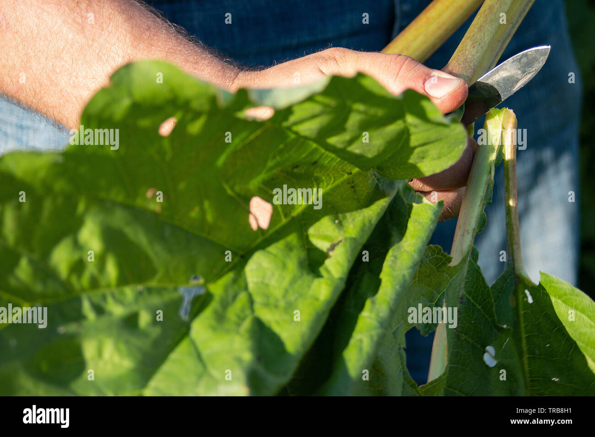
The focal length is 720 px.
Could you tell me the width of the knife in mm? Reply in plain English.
Close to 18 mm.
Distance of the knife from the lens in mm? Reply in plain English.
Roughly 390 mm from the viewpoint.
